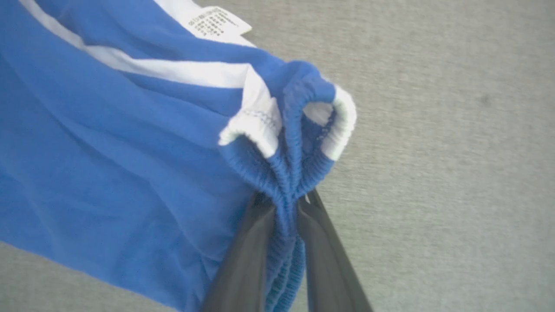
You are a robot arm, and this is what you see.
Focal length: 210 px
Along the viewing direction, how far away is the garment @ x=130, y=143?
11.4 centimeters
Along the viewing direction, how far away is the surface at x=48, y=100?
10.7 centimeters
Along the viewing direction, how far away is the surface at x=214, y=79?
11.1 centimeters
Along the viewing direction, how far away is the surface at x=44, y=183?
11.0 centimeters
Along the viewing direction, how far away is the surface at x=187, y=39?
11.0 centimeters
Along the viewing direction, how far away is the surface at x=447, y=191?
12.3 centimeters
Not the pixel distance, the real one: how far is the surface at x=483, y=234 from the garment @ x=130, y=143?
21.0 centimeters
